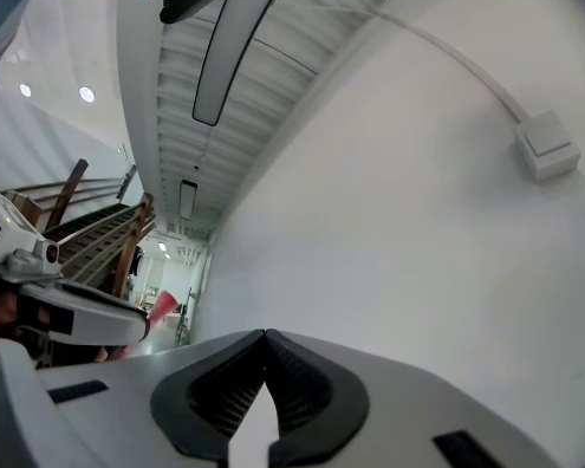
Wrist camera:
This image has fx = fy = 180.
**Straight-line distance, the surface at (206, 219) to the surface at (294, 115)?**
about 2.86 meters

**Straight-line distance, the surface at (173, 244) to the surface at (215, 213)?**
about 1.84 meters

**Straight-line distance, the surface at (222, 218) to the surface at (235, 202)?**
about 0.86 meters

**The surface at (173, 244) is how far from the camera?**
about 4.02 meters

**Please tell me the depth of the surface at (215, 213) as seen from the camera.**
about 3.34 meters

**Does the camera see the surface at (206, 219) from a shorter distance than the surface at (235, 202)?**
no

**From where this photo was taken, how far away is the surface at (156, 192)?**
about 2.35 meters

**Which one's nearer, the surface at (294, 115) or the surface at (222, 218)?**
the surface at (294, 115)

